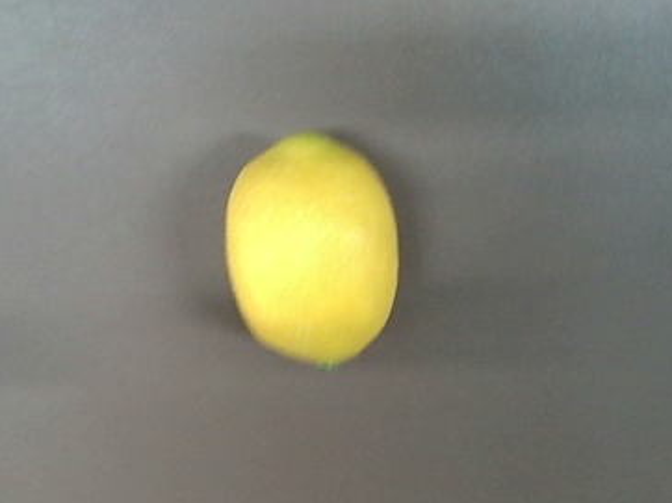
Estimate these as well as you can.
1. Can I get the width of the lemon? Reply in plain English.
It's about 6.0 centimeters across.
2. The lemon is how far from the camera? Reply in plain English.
It's 24.0 centimeters away.
